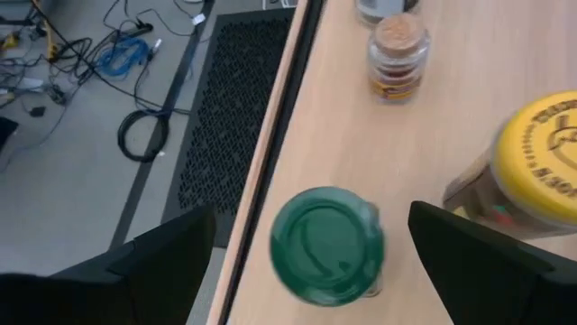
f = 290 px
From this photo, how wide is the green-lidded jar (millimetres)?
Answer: 43 mm
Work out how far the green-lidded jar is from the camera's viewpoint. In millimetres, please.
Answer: 109 mm
